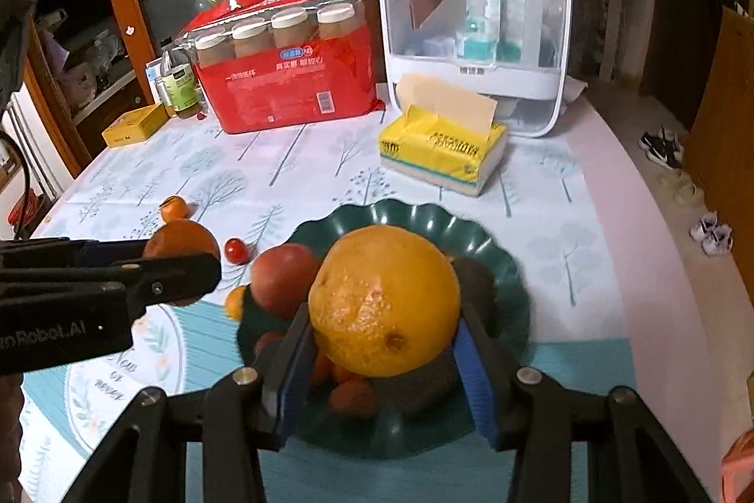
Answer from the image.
Prompt: If the picture were rotated 270 degrees clockwise, would the big yellow fruit @ (385, 295) appear above or below the cherry tomato @ (236, 250)? Answer in JSON.
Response: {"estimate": "above"}

Prompt: Which direction, right or left from the camera's perspective, does the big yellow fruit @ (385, 295) travel if someone pushes it directly away from the cherry tomato @ (236, 250)? Answer in JSON.
Response: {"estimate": "right"}

Prompt: Scanning the photo from its right edge to its left, does the centre come after or before the yellow box @ (135, 126)? Answer in JSON.
Response: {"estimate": "before"}

Prompt: Scanning the photo from its left edge to its right, does the centre come before or after the yellow box @ (135, 126)? Answer in JSON.
Response: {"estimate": "after"}

